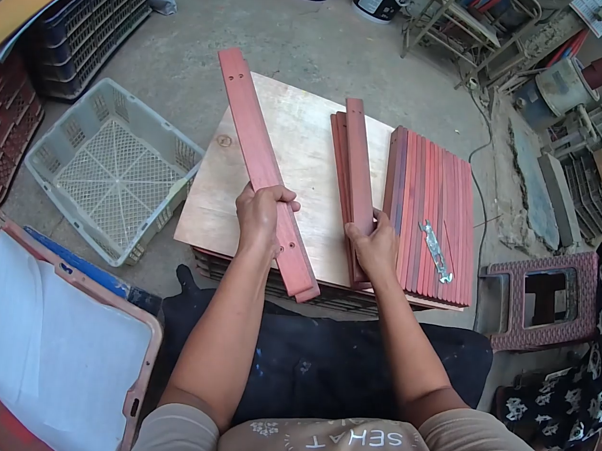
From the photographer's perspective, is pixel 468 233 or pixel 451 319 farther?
pixel 451 319

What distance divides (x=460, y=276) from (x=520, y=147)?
128.1 cm

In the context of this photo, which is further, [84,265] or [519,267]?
[519,267]

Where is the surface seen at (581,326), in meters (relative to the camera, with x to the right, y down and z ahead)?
(0.865, 0.312, 0.558)

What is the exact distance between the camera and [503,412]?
0.786 meters

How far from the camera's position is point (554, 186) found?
1250 millimetres

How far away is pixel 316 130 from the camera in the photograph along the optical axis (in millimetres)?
589

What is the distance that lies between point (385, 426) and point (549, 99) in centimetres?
191.6

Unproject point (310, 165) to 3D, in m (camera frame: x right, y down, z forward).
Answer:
(0.017, -0.115, 0.560)

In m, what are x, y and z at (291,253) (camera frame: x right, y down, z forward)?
(-0.012, 0.036, 0.373)

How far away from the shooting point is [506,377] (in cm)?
94.3

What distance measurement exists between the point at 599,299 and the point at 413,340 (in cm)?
77.2

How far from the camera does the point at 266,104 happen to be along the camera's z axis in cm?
57.9

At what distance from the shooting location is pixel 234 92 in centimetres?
37.9

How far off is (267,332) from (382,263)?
19.0 centimetres

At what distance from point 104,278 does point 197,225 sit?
20.0cm

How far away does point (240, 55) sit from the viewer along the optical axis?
0.385 metres

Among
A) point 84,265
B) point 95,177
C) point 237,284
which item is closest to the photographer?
point 237,284

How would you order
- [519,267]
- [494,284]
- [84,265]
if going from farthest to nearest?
1. [494,284]
2. [519,267]
3. [84,265]

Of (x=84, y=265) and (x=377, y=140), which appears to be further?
(x=377, y=140)

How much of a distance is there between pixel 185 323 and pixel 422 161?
0.565 meters

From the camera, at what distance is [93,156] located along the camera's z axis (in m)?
0.744

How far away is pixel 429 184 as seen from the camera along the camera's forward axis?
0.597 m
